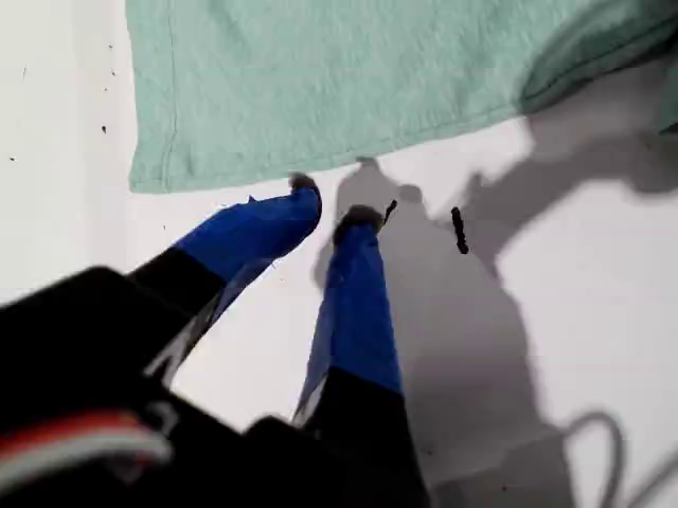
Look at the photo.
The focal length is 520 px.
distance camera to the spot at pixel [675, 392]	13.6 centimetres.
